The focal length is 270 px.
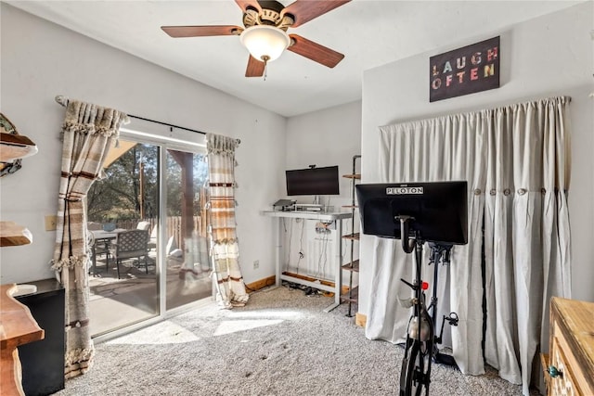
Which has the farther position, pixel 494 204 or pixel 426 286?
pixel 494 204

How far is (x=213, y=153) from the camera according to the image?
3.16 metres

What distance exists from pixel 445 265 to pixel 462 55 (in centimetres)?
173

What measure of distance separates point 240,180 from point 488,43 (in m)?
2.90

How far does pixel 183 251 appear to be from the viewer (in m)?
3.10

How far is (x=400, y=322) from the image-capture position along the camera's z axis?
2.39 m

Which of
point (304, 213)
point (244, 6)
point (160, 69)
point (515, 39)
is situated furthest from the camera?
point (304, 213)

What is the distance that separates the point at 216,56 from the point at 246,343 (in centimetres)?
267

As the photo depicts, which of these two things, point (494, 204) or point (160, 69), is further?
point (160, 69)

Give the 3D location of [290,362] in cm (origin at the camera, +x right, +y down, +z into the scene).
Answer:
(-6, 132, 214)

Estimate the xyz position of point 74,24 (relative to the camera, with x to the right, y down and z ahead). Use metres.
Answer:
(-1.74, -1.36, 2.08)

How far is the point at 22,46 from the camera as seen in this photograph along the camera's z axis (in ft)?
6.36

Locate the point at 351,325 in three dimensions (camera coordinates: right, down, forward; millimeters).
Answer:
(560, 1312, 2744)

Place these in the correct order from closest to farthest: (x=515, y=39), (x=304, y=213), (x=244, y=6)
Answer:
(x=244, y=6) < (x=515, y=39) < (x=304, y=213)

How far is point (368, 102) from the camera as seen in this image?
8.81 ft

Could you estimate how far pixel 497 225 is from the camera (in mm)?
1940

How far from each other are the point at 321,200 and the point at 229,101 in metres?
1.83

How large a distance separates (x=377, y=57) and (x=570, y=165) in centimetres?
169

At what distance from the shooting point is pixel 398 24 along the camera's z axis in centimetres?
203

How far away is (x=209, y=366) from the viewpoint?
2080mm

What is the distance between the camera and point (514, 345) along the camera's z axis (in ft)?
6.38

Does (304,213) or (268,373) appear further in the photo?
(304,213)

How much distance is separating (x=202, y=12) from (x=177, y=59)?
832 millimetres
